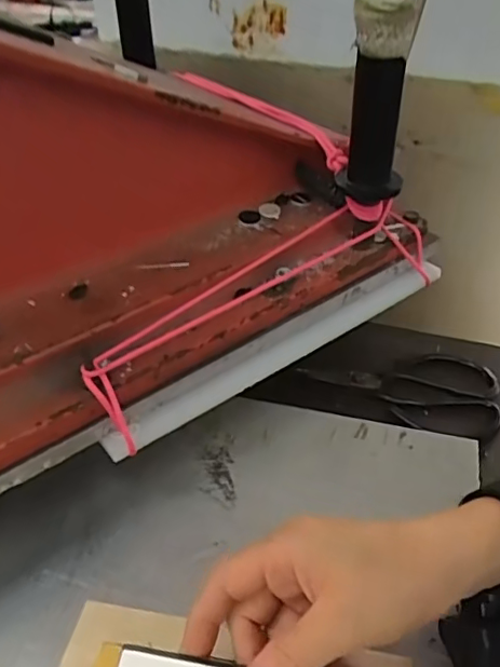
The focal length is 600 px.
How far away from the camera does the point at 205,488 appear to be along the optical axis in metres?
0.416

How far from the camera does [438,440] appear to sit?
1.451 feet

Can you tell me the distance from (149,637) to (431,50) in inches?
21.14

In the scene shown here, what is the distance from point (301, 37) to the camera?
0.718 m

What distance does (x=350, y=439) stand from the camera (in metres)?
0.444

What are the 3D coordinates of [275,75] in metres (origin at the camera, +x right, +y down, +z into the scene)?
(0.030, -0.295, 0.686)

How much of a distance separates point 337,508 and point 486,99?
0.490 m

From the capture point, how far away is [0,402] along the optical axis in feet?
1.136

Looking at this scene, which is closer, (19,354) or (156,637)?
(156,637)

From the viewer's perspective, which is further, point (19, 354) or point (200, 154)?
point (200, 154)

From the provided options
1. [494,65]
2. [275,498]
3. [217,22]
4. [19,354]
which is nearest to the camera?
[19,354]

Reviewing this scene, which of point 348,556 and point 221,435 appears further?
point 221,435

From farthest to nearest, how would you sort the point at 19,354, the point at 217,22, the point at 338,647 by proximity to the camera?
the point at 217,22, the point at 19,354, the point at 338,647

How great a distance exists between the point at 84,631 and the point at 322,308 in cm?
26.2

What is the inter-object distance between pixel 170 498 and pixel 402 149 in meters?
0.472

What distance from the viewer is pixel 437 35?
1.660 feet

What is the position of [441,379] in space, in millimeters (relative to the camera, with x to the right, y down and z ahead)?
(170, 41, 526)

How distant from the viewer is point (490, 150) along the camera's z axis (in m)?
0.668

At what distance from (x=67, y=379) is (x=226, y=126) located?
0.198 meters

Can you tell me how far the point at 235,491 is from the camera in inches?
16.25

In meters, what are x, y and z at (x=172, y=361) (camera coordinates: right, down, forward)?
(-0.049, 0.018, 0.385)

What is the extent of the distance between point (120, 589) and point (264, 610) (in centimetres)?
10.8

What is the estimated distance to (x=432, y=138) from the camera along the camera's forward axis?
637 millimetres
